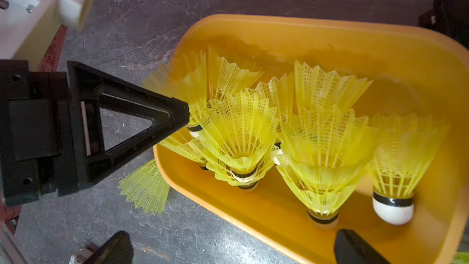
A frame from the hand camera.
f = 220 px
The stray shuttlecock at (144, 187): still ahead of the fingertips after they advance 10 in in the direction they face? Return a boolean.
False
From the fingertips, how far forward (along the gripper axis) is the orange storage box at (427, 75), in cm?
9.4 cm
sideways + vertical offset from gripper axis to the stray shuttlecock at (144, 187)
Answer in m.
0.106 m left, then 0.100 m down
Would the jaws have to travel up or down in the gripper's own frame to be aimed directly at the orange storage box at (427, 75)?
Up
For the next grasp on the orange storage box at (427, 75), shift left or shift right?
Right
